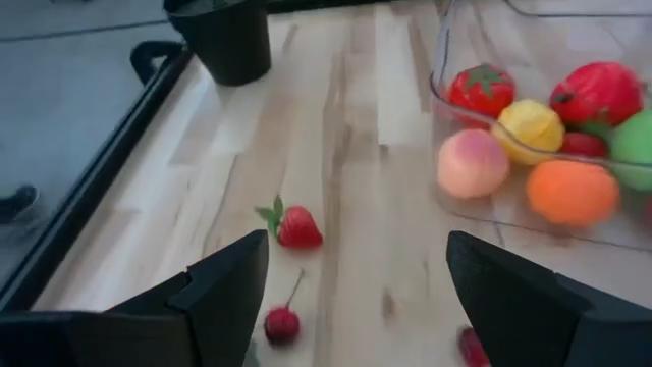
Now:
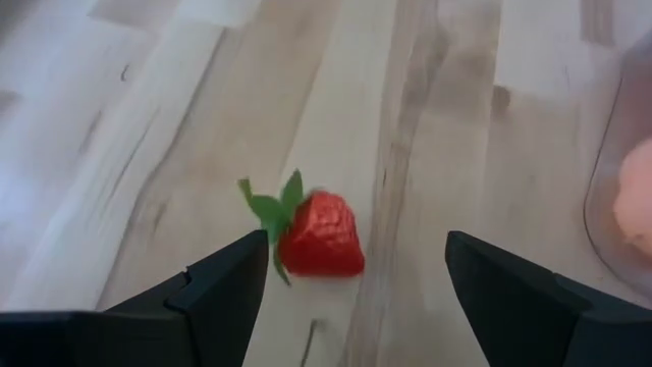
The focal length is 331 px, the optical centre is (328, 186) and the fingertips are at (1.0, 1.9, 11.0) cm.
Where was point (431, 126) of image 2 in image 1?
[349, 171]
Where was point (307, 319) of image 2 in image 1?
[297, 272]
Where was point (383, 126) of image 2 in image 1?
[324, 176]
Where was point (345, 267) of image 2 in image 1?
[312, 242]
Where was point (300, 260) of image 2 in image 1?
[287, 240]
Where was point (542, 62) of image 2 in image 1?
[402, 128]
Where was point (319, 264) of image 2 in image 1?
[298, 241]
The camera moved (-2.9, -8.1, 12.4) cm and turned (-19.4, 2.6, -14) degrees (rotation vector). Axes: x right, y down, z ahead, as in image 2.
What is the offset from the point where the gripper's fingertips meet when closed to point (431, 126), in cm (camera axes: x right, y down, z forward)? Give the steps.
Match in image 1: (349, 171)
Lens distortion: small
With the camera's turn undone = (349, 171) rotated by (19.4, -2.6, 14) degrees = (353, 58)
Parallax in x = 353 − 431 = -78 px
Pixels from centre = 353 − 328 = 25 px
Depth = (focal length × move right − pixels from centre × move ahead) ÷ parallax = (331 × (-2.9) − 25 × 12.4) ÷ (-78) = (-959.9 − 310) ÷ (-78) = -1269.9 ÷ (-78) = 16.3 cm
Right of the camera = (x − centre x) × depth ÷ focal length = (431 − 328) × 16.3 ÷ 331 = 5.1 cm
Down from the camera = (y − centre y) × depth ÷ focal length = (126 − 186) × 16.3 ÷ 331 = -3.0 cm
Offset = (right, down, depth) − fingertips = (5.1, -3.0, 16.3) − (1.0, 1.9, 11.0) = (4.1, -4.9, 5.3) cm
Between the fingers? no
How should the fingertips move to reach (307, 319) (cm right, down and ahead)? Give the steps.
Match in image 1: (297, 272)
Lens distortion: small
With the camera's turn undone = (297, 272) rotated by (19.4, -2.6, 14) degrees = (277, 148)
Parallax in y = 148 − 319 = -171 px
Pixels from centre = 148 − 186 = -38 px
Depth = (focal length × move down − pixels from centre × move ahead) ÷ parallax = (331 × (-8.1) − (-38) × 12.4) ÷ (-171) = (-2681.1 − (-471.2)) ÷ (-171) = -2209.9 ÷ (-171) = 12.9 cm
Right of the camera = (x − centre x) × depth ÷ focal length = (307 − 328) × 12.9 ÷ 331 = -0.8 cm
Down from the camera = (y − centre y) × depth ÷ focal length = (319 − 186) × 12.9 ÷ 331 = 5.2 cm
Offset = (right, down, depth) − fingertips = (-0.8, 5.2, 12.9) − (1.0, 1.9, 11.0) = (-1.8, 3.3, 1.9) cm
Between the fingers? no
